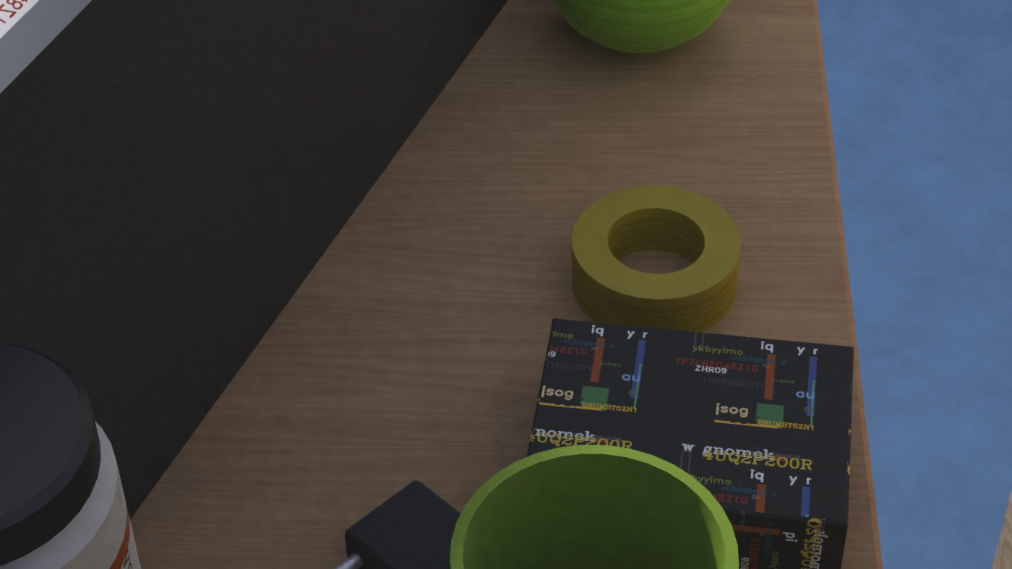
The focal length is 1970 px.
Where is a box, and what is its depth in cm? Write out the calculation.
Pixel: (716, 424)
Edges: (531, 432), (849, 462)
Size in the image = √((849 − 531)² + (462 − 432)²) = 319 px
Actual size ≈ 9.2 cm
Distance from the camera = focal length × actual size / size in the image = 1970 × 9.2 / 319 = 56.8 cm
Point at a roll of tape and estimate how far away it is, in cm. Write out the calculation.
Pixel: (661, 229)
Edges: (572, 248), (738, 264)
Size in the image = √((738 − 572)² + (264 − 248)²) = 167 px
Actual size ≈ 5.4 cm
Distance from the camera = focal length × actual size / size in the image = 1970 × 5.4 / 167 = 63.7 cm
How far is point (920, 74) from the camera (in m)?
2.112
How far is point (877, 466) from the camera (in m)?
1.716
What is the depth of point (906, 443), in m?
1.734
